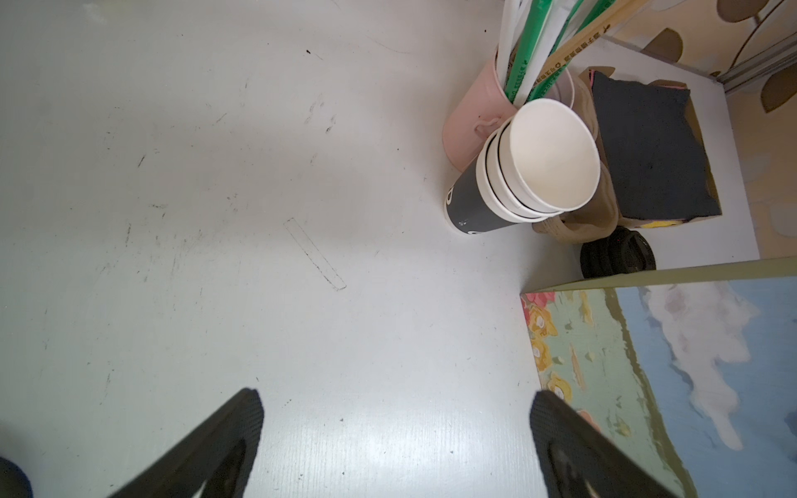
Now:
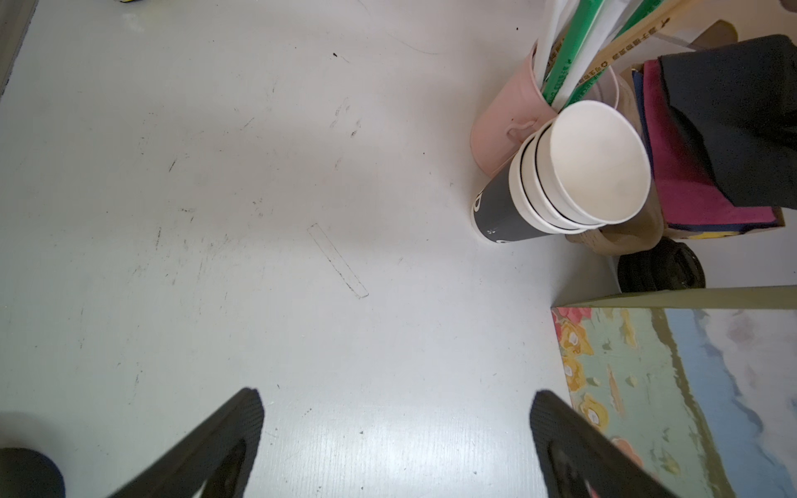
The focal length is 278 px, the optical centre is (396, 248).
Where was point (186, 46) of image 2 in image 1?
[153, 39]
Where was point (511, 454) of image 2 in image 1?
[485, 433]
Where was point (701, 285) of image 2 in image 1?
[652, 268]
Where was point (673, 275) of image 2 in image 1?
[627, 261]
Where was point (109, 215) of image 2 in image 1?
[74, 212]
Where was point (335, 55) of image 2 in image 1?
[308, 52]
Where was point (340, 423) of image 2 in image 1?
[320, 411]
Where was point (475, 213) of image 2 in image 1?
[447, 206]
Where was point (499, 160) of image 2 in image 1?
[468, 156]
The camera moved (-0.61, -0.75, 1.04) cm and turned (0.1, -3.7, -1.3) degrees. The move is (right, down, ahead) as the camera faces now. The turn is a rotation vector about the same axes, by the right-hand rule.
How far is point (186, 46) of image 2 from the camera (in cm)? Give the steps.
In image 1: (153, 39)
Lens distortion: small, but non-square pixels can throw off triangulation
Depth ≈ 29.2 cm
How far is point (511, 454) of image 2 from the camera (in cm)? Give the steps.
In image 1: (485, 433)
Lens distortion: small, but non-square pixels can throw off triangulation
Depth ≈ 29.0 cm
